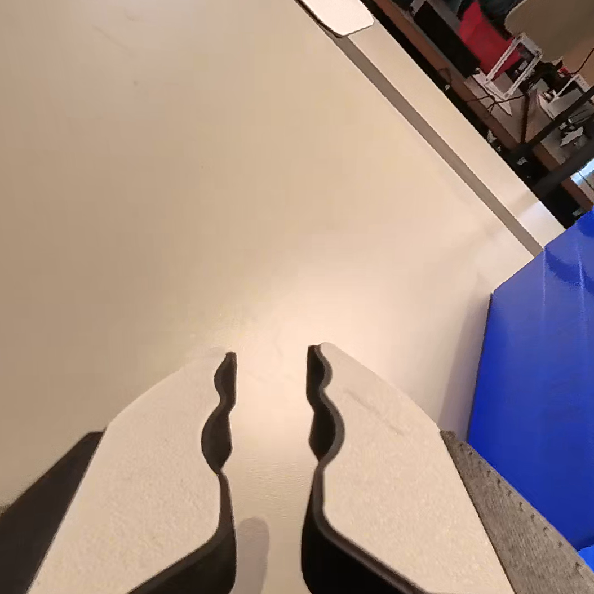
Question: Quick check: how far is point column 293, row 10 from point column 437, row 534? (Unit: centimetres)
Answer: I get 51.6 cm.

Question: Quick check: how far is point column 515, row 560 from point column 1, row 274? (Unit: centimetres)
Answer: I get 17.3 cm.

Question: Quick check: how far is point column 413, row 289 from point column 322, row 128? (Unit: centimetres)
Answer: I get 14.9 cm.

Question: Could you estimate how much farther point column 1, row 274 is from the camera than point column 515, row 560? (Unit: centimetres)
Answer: It's 9.5 cm deeper.

